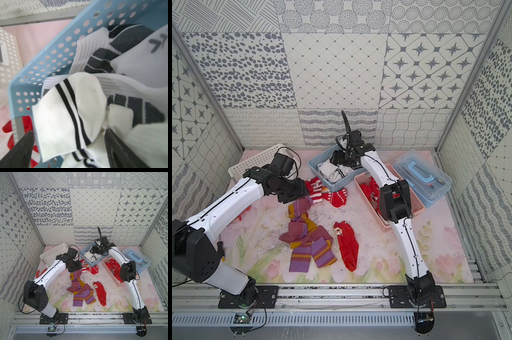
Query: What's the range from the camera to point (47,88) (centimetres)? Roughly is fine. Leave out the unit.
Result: 17
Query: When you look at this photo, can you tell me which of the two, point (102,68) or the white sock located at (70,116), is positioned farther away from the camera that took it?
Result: point (102,68)
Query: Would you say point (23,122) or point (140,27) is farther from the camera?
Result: point (23,122)
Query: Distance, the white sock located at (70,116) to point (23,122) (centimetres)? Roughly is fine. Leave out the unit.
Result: 11
